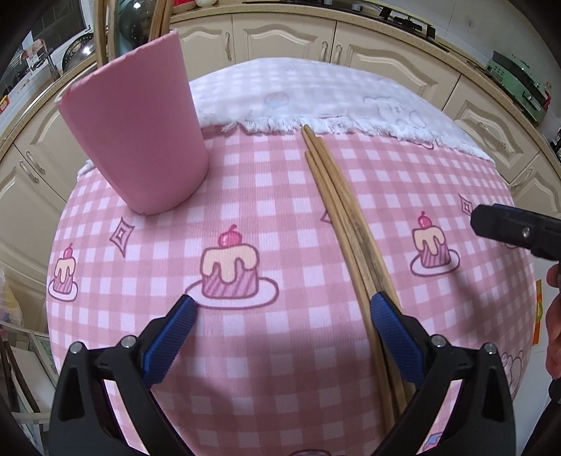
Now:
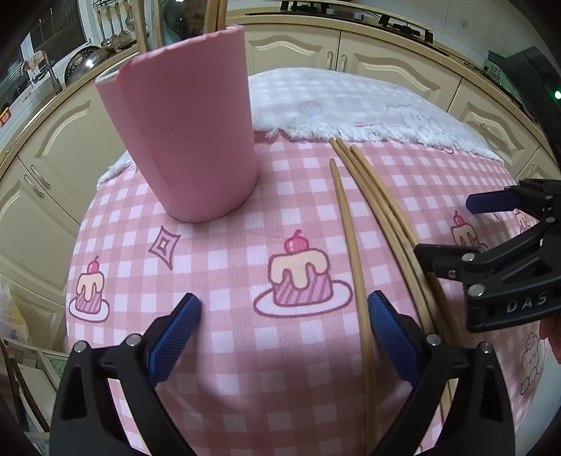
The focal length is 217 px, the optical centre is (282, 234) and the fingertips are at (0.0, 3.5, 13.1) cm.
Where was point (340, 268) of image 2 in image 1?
[269, 265]
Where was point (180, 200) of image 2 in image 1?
[130, 195]
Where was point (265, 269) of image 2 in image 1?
[198, 261]
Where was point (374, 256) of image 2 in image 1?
[309, 255]
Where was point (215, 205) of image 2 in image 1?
[162, 199]
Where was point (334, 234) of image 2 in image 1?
[269, 231]
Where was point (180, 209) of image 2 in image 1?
[133, 203]
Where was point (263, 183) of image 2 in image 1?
[211, 178]
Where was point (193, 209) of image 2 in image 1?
[143, 203]
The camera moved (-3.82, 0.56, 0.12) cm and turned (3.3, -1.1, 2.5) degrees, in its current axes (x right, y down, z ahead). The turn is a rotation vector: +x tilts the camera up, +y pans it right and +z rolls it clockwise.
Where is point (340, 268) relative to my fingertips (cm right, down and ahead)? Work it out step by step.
In image 1: (269, 265)
Lens distortion: small
Corrected for the turn = (269, 265) rotated by (-3.3, 1.1, -2.5) degrees = (275, 278)
Parallax in x = 275 − 340 = -65 px
Pixels from centre = 275 − 282 = -7 px
Depth = (focal length × move right − pixels from centre × move ahead) ÷ parallax = (217 × (-3.82) − (-7) × 0.12) ÷ (-65) = (-828.94 − (-0.84)) ÷ (-65) = -828.1 ÷ (-65) = 12.7 cm
Right of the camera = (x − centre x) × depth ÷ focal length = (340 − 282) × 12.7 ÷ 217 = 3.4 cm
Down from the camera = (y − centre y) × depth ÷ focal length = (268 − 234) × 12.7 ÷ 217 = 2.0 cm
From the fingertips = (right, down, depth) − fingertips = (3.4, 2.0, 12.7) − (0.0, 3.5, 13.1) = (3.4, -1.5, -0.4) cm
Is that point where the fingertips would close? maybe
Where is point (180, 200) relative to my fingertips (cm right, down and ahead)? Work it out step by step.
In image 1: (130, 195)
Lens distortion: too large to triangulate
Depth ≈ 11.7 cm
Right of the camera ≈ -6.1 cm
Down from the camera ≈ -2.1 cm
From the fingertips = (right, down, depth) − fingertips = (-6.1, -2.1, 11.7) − (0.0, 3.5, 13.1) = (-6.1, -5.6, -1.4) cm
Is that point where the fingertips would close? no
